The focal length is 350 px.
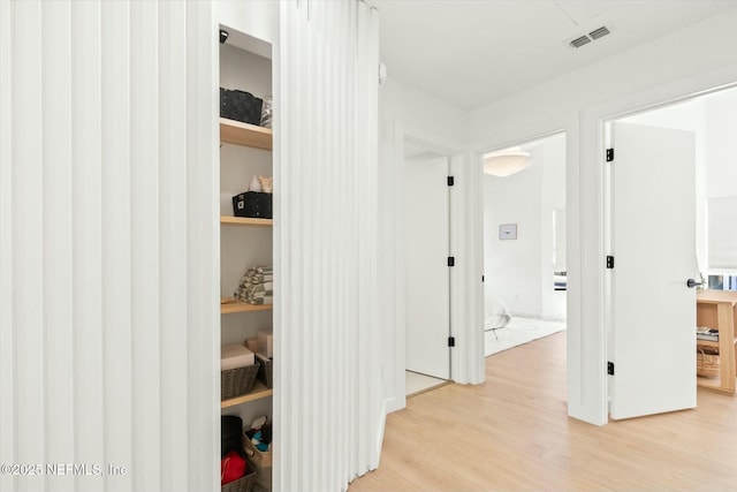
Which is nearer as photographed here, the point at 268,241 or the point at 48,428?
the point at 48,428

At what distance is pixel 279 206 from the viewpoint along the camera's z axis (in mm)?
1385

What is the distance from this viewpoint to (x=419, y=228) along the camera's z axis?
357cm

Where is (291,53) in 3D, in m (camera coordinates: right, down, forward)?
(-0.31, -0.78, 1.41)

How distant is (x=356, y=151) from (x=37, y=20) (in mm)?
1197

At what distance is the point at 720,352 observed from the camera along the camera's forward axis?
302 centimetres

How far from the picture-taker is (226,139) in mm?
1711

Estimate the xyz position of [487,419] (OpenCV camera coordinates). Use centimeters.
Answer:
(86, 125, 249)

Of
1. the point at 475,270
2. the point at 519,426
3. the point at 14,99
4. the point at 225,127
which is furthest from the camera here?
the point at 475,270

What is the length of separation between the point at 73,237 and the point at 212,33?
31.9 inches

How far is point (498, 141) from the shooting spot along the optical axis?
309 centimetres

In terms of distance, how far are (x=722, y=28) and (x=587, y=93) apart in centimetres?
71

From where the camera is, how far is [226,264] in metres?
1.77

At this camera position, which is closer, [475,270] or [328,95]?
[328,95]

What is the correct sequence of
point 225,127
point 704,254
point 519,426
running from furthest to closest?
point 704,254, point 519,426, point 225,127

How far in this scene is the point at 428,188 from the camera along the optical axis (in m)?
3.50

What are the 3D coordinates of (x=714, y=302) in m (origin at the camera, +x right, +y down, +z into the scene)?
(3.08, 0.50, 3.08)

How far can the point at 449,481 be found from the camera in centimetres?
180

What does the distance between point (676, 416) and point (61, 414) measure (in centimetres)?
358

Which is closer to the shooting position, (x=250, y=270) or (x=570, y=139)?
(x=250, y=270)

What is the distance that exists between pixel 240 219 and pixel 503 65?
2.26 meters

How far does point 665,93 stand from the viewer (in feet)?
7.18

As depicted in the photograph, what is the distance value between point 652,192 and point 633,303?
846 millimetres
